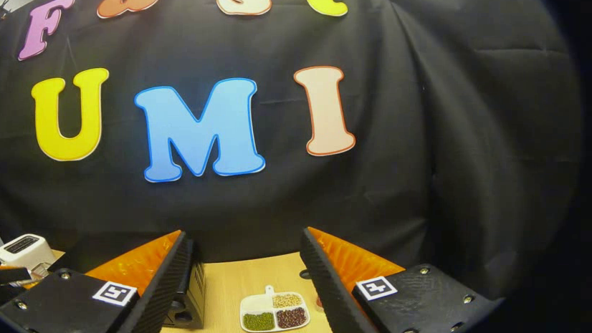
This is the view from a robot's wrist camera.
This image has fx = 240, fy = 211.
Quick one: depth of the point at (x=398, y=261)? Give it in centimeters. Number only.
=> 66.2
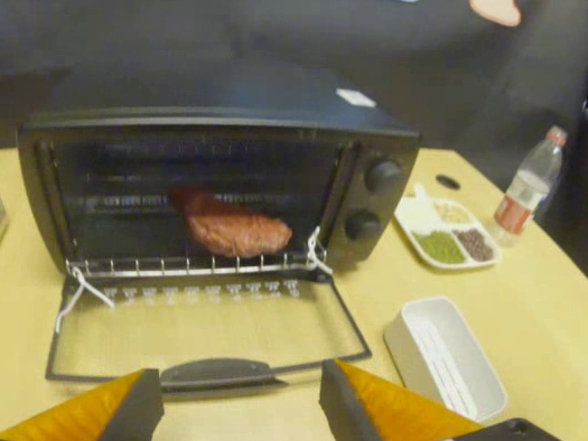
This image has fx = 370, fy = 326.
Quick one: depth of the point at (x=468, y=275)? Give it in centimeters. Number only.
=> 45.1
